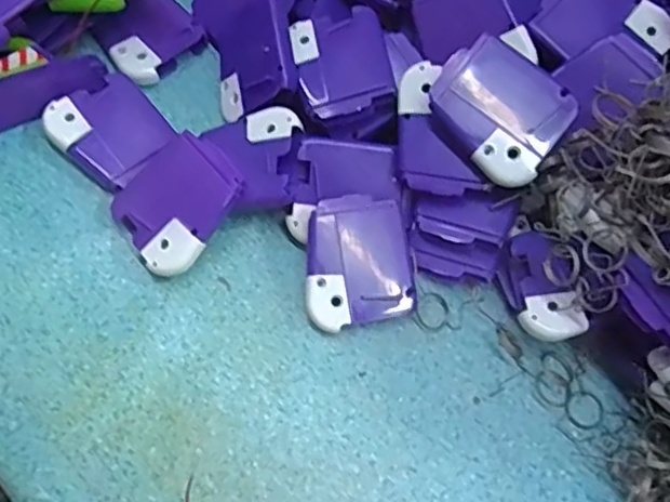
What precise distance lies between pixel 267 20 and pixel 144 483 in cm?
22.9

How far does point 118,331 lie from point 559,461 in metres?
0.214

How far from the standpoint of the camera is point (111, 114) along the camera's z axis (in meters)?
0.349

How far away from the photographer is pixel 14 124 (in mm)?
356

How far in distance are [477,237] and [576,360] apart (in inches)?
3.06

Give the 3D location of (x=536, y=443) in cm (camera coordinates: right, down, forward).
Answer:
(9.4, 8.9, 31.2)

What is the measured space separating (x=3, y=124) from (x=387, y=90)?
0.201 meters

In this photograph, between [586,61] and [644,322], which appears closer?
[644,322]

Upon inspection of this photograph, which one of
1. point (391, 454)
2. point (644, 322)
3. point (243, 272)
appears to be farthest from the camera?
point (243, 272)

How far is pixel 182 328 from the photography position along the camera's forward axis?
1.053ft

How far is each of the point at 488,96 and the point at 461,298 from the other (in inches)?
3.88

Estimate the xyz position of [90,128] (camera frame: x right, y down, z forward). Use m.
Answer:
(-0.127, -0.064, 0.350)

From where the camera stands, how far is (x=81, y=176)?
1.143 feet

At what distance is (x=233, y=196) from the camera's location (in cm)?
32.1

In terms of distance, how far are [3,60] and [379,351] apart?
0.232 metres

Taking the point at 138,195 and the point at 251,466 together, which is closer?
the point at 251,466

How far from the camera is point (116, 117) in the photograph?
0.348 m

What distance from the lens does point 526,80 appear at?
30.8cm

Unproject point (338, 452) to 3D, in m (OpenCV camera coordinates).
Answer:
(0.002, 0.091, 0.304)

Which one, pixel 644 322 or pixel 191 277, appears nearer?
pixel 644 322

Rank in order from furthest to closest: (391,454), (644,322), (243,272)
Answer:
(243,272)
(391,454)
(644,322)

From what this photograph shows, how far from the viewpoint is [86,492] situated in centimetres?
28.9

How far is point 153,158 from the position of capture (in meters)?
0.332
